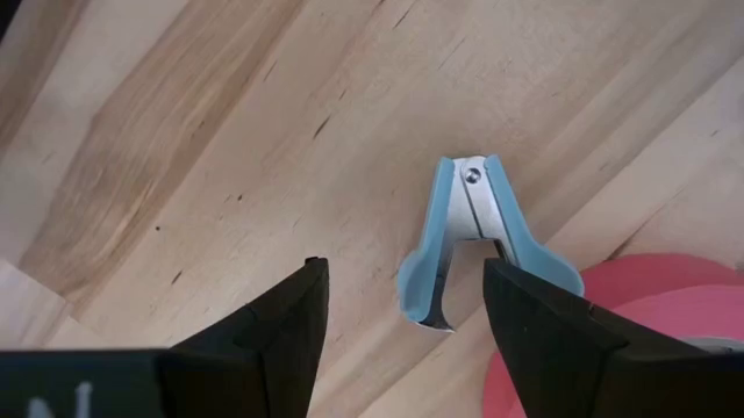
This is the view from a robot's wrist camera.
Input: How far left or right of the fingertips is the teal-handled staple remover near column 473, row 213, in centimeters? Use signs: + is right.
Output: 2
